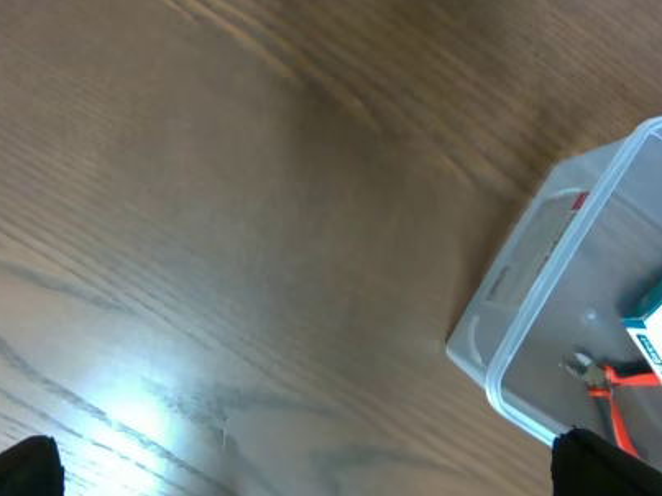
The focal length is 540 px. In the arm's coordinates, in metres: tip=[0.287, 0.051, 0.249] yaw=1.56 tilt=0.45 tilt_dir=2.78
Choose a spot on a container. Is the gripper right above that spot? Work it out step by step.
Container: pixel (648, 202)
Going straight down, the gripper lands at: (258, 306)
Gap right in the image ≈ 0.279 m
Gap up in the image ≈ 0.075 m
Image right, in the arm's axes = (cos(yaw), sin(yaw)) = (cos(1.56), sin(1.56)) = (0.011, 1.000)
Image up, in the arm's axes = (-sin(yaw), cos(yaw)) = (-1.000, 0.011)
Move = gap right × image right + gap up × image up = 0.279 × (0.011, 1.000) + 0.075 × (-1.000, 0.011) = (-0.072, 0.280) m
Goal = tip + move = (0.287, 0.051) + (-0.072, 0.280) = (0.215, 0.331) m
Distance to move = √((-0.072)² + 0.280²) = 0.289 m
Lined up (within 0.02 m)? 0.289 ≥ 0.02, so no
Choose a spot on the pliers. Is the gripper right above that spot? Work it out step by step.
Pliers: pixel (602, 376)
Going straight down, the gripper lands at: (258, 306)
Gap right in the image ≈ 0.251 m
Gap up in the image ≈ -0.053 m
Image right, in the arm's axes = (cos(yaw), sin(yaw)) = (cos(1.56), sin(1.56)) = (0.011, 1.000)
Image up, in the arm's axes = (-sin(yaw), cos(yaw)) = (-1.000, 0.011)
Move = gap right × image right + gap up × image up = 0.251 × (0.011, 1.000) + (-0.053) × (-1.000, 0.011) = (0.056, 0.250) m
Goal = tip + move = (0.287, 0.051) + (0.056, 0.250) = (0.343, 0.301) m
Distance to move = √(0.056² + 0.250²) = 0.256 m
Lined up (within 0.02 m)? 0.256 ≥ 0.02, so no
